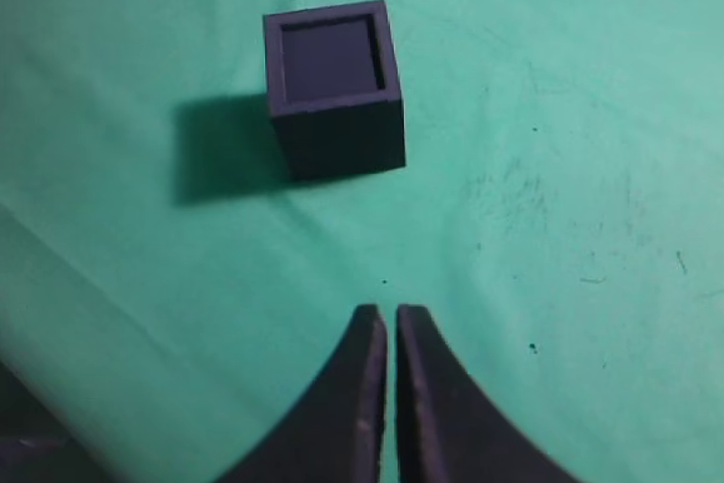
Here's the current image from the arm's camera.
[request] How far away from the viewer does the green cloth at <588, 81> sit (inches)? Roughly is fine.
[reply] 18 in
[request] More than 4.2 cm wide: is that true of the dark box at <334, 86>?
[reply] Yes
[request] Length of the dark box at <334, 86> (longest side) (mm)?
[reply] 113 mm
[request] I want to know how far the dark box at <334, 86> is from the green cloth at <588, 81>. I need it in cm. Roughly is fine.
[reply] 20 cm
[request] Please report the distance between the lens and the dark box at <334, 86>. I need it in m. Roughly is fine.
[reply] 0.38 m
